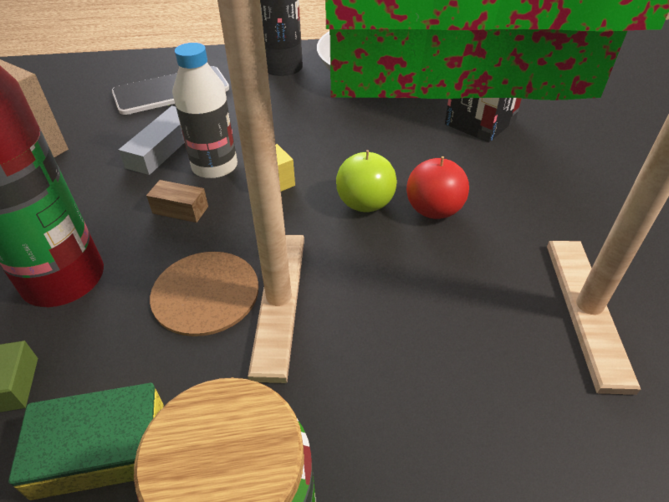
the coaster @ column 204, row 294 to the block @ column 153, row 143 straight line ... 0.229 meters
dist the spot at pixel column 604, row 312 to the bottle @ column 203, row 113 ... 0.425 meters
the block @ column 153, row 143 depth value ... 0.607 meters
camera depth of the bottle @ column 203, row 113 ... 0.545 meters
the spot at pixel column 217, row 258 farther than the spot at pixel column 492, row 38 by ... 0.196 meters
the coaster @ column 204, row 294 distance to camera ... 0.476 meters
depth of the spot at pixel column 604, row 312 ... 0.446 meters
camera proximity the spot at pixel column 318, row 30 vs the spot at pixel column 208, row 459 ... The spot at pixel column 208, row 459
